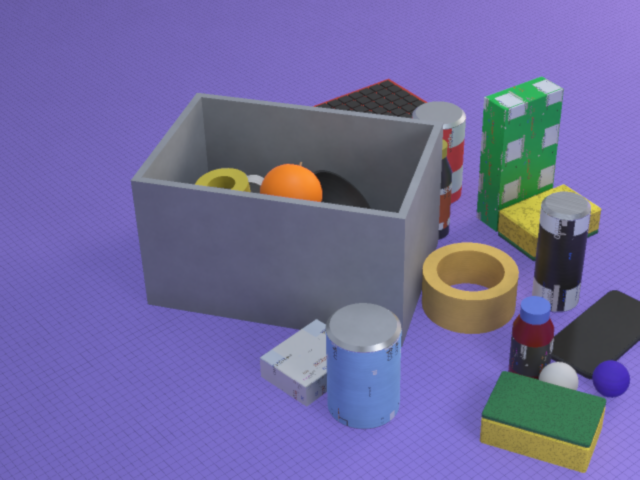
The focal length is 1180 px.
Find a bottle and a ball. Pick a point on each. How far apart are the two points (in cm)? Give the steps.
Bottle: pixel (531, 338), depth ≈ 119.6 cm
Ball: pixel (611, 379), depth ≈ 119.4 cm
Gap across the image ≈ 9.1 cm
Depth gap = 119.6 - 119.4 = 0.2 cm
Straight-line distance = sqrt(gap across the image^2 + depth gap^2) = sqrt(9.1^2 + 0.2^2) = 9.1 cm
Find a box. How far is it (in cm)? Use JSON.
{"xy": [518, 146], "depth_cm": 140.3}
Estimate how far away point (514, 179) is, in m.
1.429
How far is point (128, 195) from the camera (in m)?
1.547
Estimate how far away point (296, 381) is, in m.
1.208
